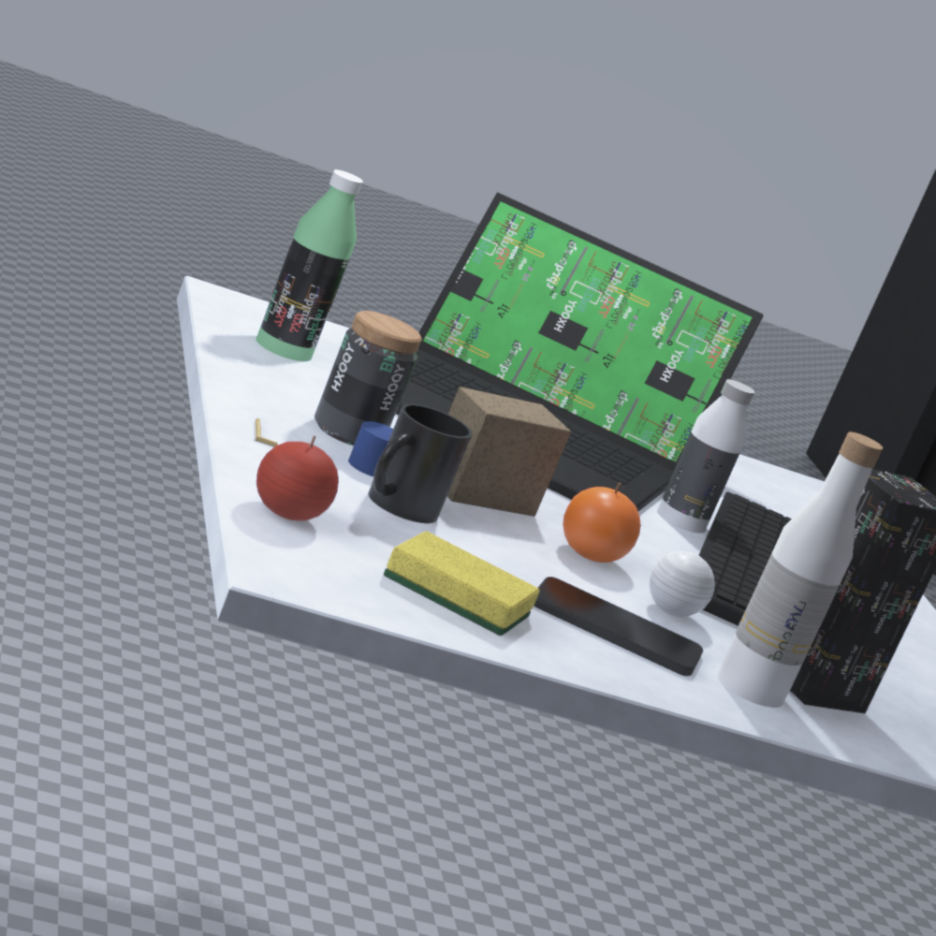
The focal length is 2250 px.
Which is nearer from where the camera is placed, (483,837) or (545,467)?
(545,467)

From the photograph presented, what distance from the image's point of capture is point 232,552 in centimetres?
171.7

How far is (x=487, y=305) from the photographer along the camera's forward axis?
241.1 centimetres

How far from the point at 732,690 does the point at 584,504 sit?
238 mm

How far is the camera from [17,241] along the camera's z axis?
15.621ft

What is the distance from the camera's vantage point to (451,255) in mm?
6197

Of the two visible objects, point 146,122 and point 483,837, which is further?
point 146,122

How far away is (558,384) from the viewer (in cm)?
237.9

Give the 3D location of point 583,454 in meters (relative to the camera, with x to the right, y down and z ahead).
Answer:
(0.117, -0.014, 2.273)

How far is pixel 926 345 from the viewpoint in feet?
16.98

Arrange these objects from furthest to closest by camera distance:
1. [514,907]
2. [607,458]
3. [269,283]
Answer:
1. [269,283]
2. [514,907]
3. [607,458]

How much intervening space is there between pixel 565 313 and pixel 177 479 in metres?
1.56

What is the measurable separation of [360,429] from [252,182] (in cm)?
419.1

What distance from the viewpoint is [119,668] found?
3.08 m

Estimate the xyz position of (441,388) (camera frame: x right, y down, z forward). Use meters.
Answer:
(-0.027, -0.081, 2.295)

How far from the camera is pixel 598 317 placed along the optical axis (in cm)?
239.4

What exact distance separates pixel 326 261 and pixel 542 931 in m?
1.04
